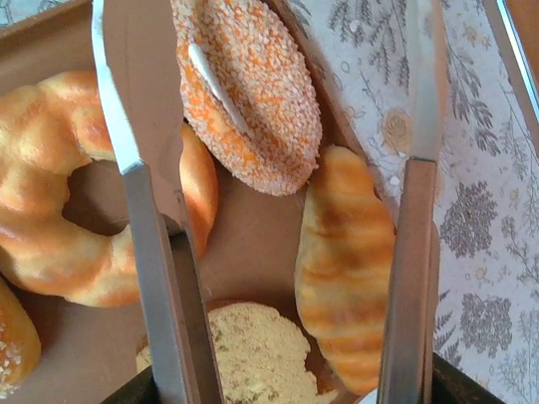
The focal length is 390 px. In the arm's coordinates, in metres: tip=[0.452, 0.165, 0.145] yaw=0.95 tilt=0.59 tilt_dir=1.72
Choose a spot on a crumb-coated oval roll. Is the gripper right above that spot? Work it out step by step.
Crumb-coated oval roll: at (4, 347)
Going straight down, the gripper lands at: (192, 288)
Gap right in the picture: about -0.080 m
Gap up in the picture: about -0.010 m
Picture right, in the arm's axes = (cos(yaw), sin(yaw)) = (cos(0.95), sin(0.95)) = (0.582, 0.813)
Picture up, in the arm's axes = (-sin(yaw), cos(yaw)) = (-0.813, 0.582)
Move = gap right * picture right + gap up * picture up = -0.080 * (0.582, 0.813) + (-0.010) * (-0.813, 0.582) = (-0.038, -0.071) m
Goal = tip + move = (0.452, 0.165) + (-0.038, -0.071) = (0.414, 0.094) m
Length of the move = sqrt((-0.038)^2 + (-0.071)^2) = 0.081 m
Lined up (within 0.02 m)? 0.081 >= 0.02, so no
